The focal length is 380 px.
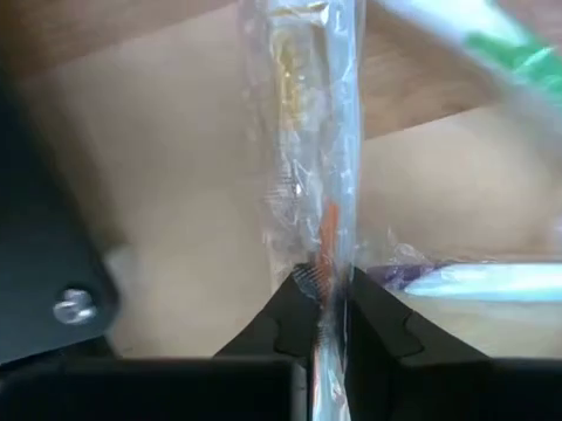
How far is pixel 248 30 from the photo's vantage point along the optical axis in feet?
0.32

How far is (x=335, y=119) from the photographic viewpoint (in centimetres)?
10.4

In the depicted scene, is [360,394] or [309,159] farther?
[309,159]

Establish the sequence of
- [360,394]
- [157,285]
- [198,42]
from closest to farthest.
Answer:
[360,394] < [198,42] < [157,285]

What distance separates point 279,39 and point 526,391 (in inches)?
3.63

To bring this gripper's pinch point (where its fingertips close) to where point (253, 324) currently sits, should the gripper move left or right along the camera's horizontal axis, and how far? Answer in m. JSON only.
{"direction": "left", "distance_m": 0.019}

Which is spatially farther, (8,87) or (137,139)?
(137,139)

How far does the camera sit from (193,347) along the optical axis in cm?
12.6

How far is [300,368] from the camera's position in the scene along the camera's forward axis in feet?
0.11

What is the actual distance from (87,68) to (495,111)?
0.365 ft

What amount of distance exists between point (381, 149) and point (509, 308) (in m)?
0.07

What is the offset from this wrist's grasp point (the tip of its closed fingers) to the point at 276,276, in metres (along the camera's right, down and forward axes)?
(-0.015, 0.000, 0.008)

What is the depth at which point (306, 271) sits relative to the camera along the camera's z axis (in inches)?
3.82

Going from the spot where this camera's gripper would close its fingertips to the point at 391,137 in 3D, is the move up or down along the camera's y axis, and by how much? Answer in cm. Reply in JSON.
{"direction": "up", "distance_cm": 4.1}

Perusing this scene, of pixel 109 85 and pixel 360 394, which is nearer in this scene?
pixel 360 394

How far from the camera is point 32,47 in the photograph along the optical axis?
9.9 cm

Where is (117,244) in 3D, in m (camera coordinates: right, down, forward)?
(-0.049, 0.010, 0.115)

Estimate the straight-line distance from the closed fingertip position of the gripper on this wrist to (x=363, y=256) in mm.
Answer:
15

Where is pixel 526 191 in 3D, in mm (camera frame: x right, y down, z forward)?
(73, -6, 110)

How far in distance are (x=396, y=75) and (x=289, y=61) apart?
2.9cm

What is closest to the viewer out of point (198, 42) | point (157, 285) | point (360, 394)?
point (360, 394)

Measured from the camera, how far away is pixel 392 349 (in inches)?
2.35

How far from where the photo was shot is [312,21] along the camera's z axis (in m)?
0.10

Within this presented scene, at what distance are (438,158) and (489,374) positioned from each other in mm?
83

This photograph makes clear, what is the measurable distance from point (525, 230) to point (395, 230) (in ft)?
0.13

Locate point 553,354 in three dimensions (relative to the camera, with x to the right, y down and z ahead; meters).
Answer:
(0.091, 0.049, 0.123)

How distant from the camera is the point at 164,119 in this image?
0.10 m
